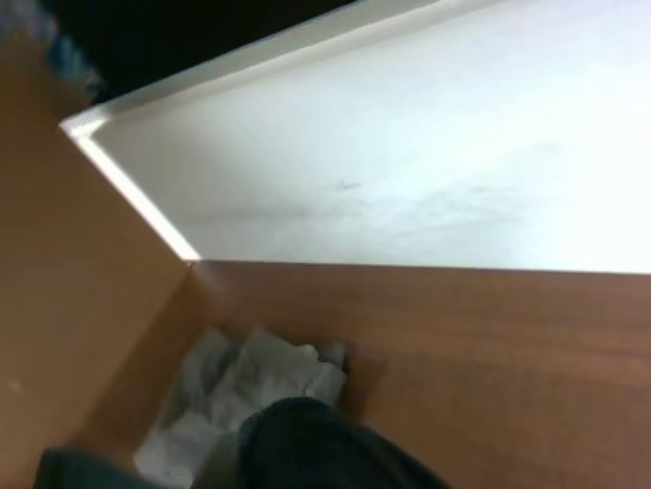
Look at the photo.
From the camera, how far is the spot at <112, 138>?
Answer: Approximately 38.0in
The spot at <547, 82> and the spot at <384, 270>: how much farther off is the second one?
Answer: Approximately 13.4in
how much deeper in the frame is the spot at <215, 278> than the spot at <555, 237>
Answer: Approximately 16.7in
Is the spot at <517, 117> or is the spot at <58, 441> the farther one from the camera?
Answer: The spot at <58, 441>
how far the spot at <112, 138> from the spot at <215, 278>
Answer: Approximately 13.5in
